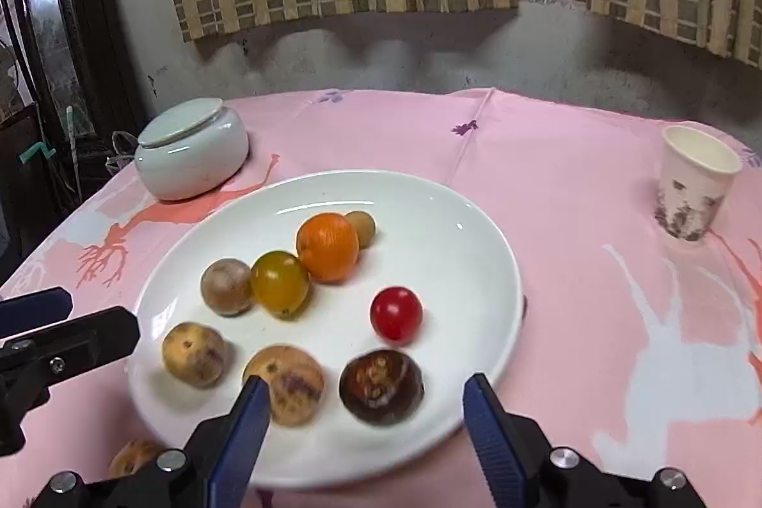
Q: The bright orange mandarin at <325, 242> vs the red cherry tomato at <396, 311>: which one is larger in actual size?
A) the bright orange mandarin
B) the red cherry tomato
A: A
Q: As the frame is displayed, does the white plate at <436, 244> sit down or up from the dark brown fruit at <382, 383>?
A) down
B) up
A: B
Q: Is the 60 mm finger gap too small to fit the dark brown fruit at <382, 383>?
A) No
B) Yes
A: A
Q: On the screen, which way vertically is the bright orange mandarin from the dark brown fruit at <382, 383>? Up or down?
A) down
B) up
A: B
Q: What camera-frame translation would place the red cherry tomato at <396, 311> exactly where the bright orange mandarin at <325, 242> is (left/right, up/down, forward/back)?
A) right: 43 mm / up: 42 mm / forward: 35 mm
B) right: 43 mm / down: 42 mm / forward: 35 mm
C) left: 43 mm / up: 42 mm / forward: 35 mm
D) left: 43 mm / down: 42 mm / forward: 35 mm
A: C
